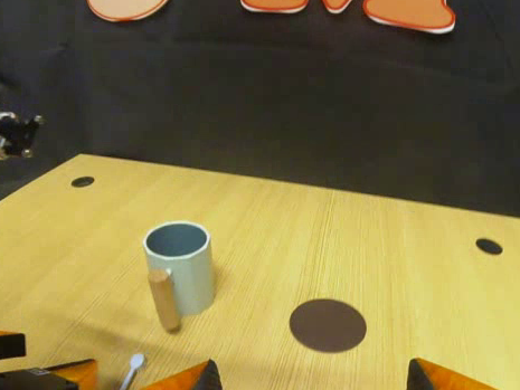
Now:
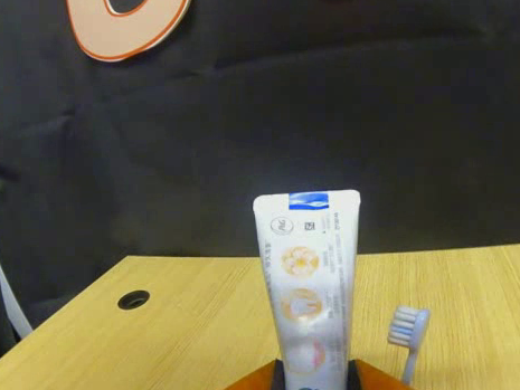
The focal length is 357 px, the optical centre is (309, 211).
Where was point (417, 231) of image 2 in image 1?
[270, 165]
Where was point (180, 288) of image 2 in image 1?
[116, 179]
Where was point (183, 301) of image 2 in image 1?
[116, 187]
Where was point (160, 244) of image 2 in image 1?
[107, 150]
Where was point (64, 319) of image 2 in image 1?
[34, 191]
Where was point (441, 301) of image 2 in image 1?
[273, 211]
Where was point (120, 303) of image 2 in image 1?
[72, 183]
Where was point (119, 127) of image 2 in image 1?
[100, 67]
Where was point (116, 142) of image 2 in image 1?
[95, 76]
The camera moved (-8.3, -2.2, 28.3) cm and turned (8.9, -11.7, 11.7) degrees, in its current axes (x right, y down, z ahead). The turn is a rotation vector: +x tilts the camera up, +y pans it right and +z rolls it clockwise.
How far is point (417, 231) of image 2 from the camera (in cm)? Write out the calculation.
In image 1: (270, 165)
Lens distortion: too large to triangulate
Estimated depth: about 46.0 cm
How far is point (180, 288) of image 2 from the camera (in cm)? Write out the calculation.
In image 1: (116, 179)
Lens distortion: too large to triangulate
Estimated depth: about 47.4 cm
